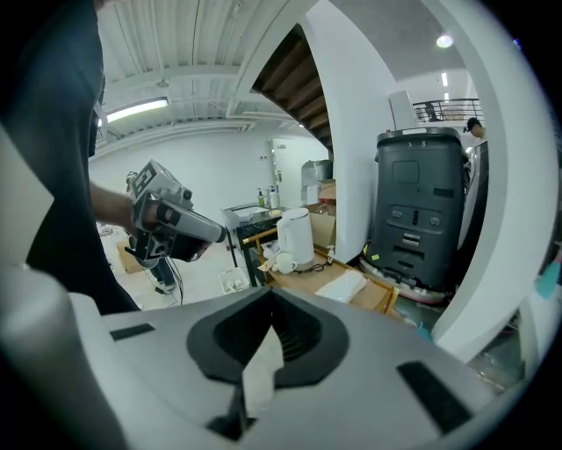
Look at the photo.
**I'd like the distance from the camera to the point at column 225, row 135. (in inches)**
108.7 inches

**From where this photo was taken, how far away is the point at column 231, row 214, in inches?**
42.4 inches

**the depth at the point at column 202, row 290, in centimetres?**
144.8 centimetres

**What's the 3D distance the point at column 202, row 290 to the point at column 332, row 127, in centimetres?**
208.2 centimetres

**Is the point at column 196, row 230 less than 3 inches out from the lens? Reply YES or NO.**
NO

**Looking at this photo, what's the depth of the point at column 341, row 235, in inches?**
36.9 inches

